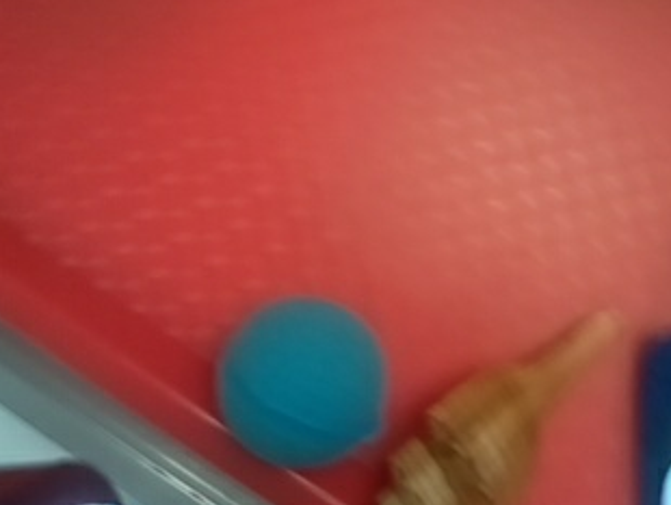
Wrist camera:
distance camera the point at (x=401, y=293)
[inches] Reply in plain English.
Along the camera's viewing axis, the point at (x=401, y=293) is 8 inches out.
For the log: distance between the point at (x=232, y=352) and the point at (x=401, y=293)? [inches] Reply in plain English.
As the crow flies, the point at (x=232, y=352) to the point at (x=401, y=293) is 2 inches.
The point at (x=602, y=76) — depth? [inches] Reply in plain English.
The distance from the camera to the point at (x=602, y=76) is 8 inches.
